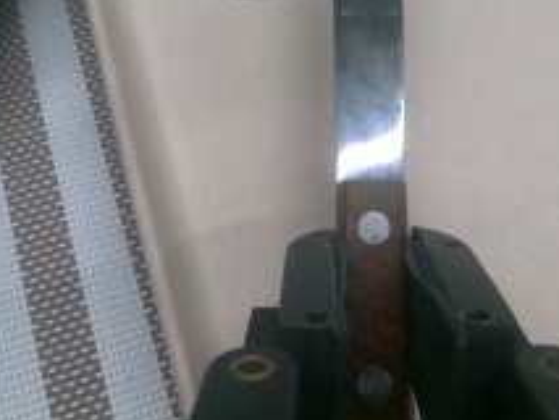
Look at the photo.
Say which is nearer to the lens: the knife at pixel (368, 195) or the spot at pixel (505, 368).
the spot at pixel (505, 368)

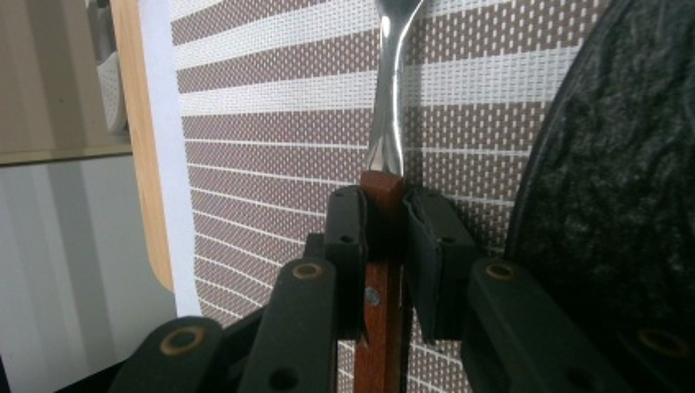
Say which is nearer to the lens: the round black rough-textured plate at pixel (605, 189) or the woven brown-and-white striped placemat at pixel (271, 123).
the round black rough-textured plate

